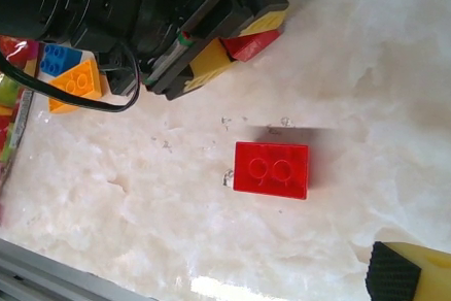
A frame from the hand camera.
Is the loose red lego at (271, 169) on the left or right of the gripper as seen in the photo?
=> Right.
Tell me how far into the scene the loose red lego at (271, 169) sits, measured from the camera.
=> About 9.9 inches.
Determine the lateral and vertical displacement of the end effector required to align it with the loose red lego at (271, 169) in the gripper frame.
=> Right by 2.2 inches; down by 2.8 inches.
